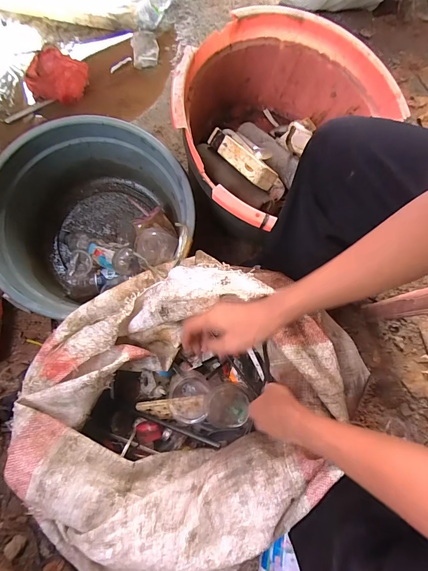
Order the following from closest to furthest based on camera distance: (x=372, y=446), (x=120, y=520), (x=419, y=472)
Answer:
(x=419, y=472)
(x=372, y=446)
(x=120, y=520)

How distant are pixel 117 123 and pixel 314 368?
2.094ft

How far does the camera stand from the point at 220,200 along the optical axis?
0.630 m

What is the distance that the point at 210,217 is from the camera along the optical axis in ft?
2.744

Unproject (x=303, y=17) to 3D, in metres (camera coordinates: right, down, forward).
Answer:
(0.218, -0.652, 0.789)

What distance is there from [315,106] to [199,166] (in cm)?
51.6

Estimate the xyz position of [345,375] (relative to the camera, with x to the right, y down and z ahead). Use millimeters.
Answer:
(228, 157, 563)

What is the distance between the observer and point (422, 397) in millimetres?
813

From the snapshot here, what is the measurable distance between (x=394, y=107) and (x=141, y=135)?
0.624 m

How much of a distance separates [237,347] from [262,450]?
0.216 meters

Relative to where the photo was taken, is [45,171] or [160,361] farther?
[45,171]

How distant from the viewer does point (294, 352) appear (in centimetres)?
50.5

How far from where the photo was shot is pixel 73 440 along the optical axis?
1.747 ft

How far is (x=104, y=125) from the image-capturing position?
2.357ft

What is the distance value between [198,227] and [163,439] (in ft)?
1.644

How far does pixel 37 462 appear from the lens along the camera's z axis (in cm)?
50.1

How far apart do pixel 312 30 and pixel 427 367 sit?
0.895 m

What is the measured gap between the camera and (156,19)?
49.13 inches

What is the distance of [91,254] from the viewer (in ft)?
2.556

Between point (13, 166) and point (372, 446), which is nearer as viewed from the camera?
point (372, 446)

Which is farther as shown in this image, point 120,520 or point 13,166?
point 13,166

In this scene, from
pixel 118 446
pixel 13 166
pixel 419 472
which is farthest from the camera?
pixel 13 166

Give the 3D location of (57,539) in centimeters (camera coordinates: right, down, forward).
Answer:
(-26.0, 42.3, 54.1)
